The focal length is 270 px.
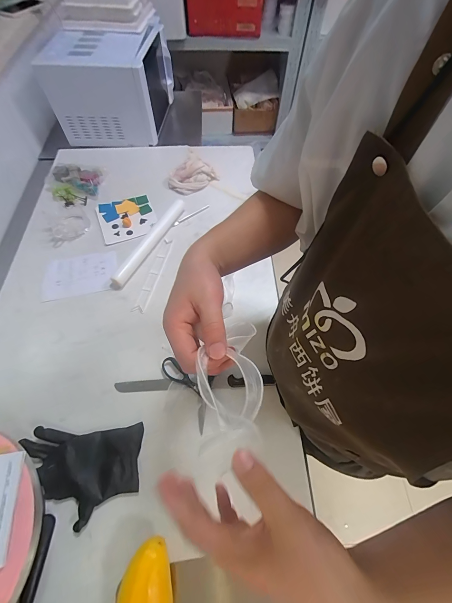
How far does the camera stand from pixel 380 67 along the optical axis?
19.6 cm

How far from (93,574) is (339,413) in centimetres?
49.3

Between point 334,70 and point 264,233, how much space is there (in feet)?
0.606

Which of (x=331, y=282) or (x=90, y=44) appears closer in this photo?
(x=331, y=282)

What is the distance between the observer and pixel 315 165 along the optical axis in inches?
10.87

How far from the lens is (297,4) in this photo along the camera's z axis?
1444mm

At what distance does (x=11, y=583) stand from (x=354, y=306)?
526 millimetres

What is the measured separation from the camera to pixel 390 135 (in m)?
0.199

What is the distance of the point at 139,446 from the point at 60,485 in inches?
5.71

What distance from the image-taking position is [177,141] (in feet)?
4.213

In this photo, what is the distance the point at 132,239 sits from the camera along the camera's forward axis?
0.811m

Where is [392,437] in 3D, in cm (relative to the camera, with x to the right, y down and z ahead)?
(14.1, 11.6, 22.8)

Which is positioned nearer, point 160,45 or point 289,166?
point 289,166

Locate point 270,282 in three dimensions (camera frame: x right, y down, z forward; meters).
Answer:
(0.115, -0.051, 0.706)

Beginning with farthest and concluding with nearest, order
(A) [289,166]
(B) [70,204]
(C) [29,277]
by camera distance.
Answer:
(B) [70,204] > (C) [29,277] > (A) [289,166]

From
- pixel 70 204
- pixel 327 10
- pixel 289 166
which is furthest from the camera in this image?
pixel 327 10

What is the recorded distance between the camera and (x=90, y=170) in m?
0.940

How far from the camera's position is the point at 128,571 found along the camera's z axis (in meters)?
0.409

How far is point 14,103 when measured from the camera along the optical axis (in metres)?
0.826

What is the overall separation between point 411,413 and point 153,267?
0.675m

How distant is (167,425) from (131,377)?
0.135m

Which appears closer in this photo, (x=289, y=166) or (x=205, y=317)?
(x=205, y=317)

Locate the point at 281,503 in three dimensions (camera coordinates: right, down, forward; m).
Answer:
(0.041, 0.148, 0.197)
